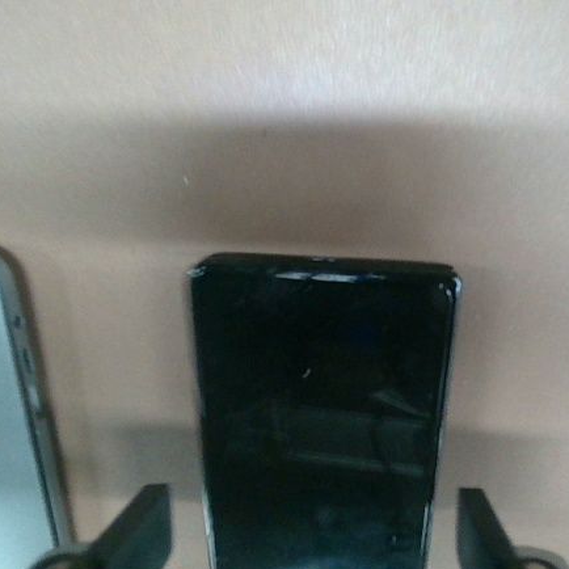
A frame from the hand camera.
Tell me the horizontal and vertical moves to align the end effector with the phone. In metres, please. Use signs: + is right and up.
[0.002, 0.034]

